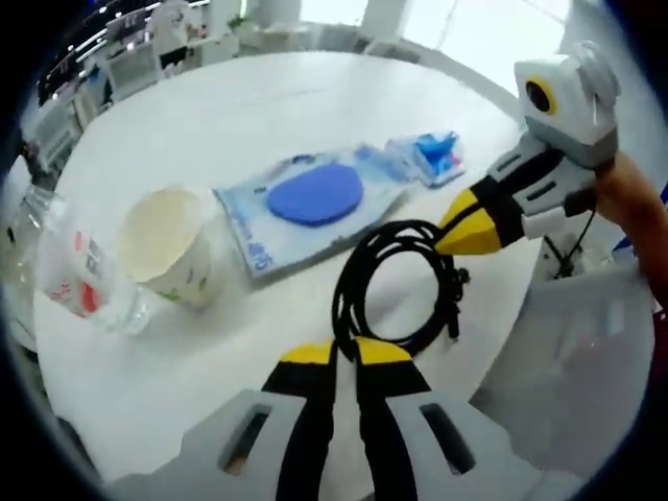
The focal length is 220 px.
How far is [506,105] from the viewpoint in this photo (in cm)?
138.0

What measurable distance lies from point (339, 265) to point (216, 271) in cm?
11.2

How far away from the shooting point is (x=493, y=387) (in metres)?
0.152

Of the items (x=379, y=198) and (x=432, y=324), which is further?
(x=379, y=198)

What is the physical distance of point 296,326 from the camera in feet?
0.537

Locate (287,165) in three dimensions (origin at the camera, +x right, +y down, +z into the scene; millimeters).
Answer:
(-65, -94, 246)

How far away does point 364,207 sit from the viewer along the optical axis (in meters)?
0.227

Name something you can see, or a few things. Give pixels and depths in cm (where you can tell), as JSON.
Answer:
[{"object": "red-and-white label", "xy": [73, 283]}, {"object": "flat blue wipes packet", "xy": [308, 203], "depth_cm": 21.6}, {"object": "white paper cup", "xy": [163, 245], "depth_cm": 9.8}, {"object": "small blue pouch", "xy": [437, 157], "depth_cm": 30.9}, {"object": "coiled black cable", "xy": [402, 287]}]

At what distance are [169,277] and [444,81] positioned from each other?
1484mm

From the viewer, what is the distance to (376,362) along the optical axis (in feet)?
0.261

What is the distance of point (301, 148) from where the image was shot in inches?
11.17

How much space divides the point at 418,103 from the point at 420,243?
0.550 m

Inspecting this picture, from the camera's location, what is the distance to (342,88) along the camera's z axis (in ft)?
1.518

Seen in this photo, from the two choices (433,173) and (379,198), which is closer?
(379,198)

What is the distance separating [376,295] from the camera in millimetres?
190

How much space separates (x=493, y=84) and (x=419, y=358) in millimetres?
2493

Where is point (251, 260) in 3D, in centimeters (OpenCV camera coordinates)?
(-7.4, 1.3, 16.8)

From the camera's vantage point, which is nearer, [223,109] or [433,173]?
[433,173]
